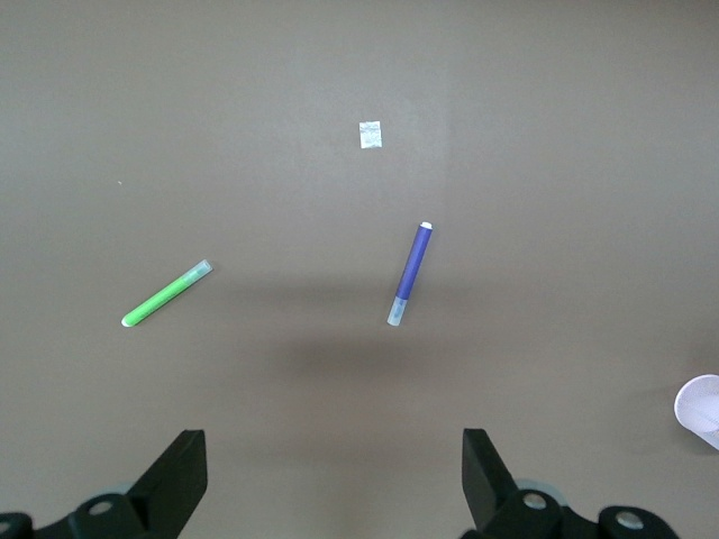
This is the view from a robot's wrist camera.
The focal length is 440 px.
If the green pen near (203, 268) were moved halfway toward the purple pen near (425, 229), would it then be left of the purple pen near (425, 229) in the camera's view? Yes.
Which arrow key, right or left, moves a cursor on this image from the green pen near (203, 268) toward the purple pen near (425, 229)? Right.
